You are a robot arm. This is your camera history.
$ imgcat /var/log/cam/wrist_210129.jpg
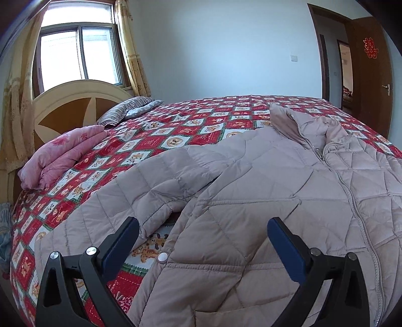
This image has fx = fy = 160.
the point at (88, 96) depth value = 97.8 centimeters
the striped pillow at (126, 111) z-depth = 111.1 centimeters
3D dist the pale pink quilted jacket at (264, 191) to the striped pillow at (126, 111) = 129.4 centimeters
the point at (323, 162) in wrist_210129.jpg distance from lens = 24.3 centimeters
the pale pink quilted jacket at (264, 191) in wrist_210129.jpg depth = 19.1 centimeters
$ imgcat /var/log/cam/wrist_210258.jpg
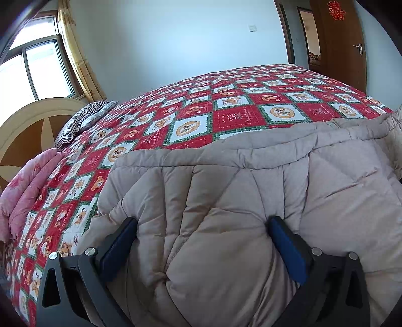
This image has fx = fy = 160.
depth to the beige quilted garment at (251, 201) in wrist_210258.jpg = 10.0 centimeters
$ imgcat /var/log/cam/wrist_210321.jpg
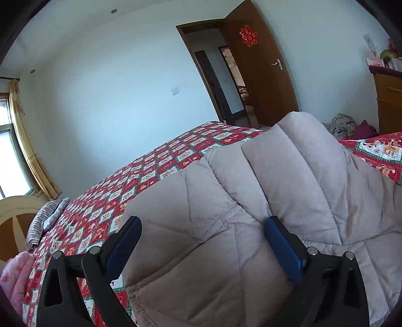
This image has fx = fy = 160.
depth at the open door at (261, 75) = 184.9 centimeters
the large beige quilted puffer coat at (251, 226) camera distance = 10.3 centimeters
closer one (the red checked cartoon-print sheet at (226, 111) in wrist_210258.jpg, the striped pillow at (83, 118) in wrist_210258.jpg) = the red checked cartoon-print sheet
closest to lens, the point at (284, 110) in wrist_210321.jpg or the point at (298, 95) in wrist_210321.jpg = the point at (298, 95) in wrist_210321.jpg
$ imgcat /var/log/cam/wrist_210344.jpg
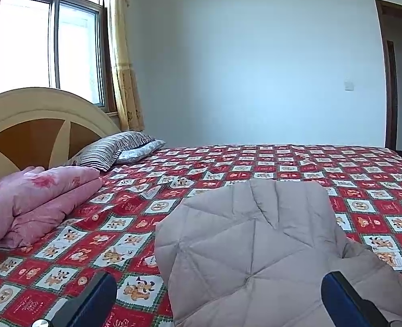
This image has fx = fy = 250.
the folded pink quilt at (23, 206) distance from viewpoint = 57.4 centimeters
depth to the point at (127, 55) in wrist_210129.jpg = 127.3 centimeters
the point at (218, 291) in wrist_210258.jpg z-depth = 6.2 centimeters
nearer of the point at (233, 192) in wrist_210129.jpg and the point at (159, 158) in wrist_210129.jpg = the point at (233, 192) in wrist_210129.jpg
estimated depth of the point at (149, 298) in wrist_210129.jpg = 10.3 centimeters
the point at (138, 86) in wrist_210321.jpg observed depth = 170.5 centimeters
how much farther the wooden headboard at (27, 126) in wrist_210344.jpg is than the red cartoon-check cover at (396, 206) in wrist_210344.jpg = 53.7 centimeters
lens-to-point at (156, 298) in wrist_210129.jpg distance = 10.3 centimeters
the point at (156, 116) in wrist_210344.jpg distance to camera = 263.1 centimeters
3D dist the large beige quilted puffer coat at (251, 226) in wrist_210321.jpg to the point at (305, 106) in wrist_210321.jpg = 217.7 centimeters
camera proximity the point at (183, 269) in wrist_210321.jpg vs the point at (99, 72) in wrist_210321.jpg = the point at (183, 269) in wrist_210321.jpg
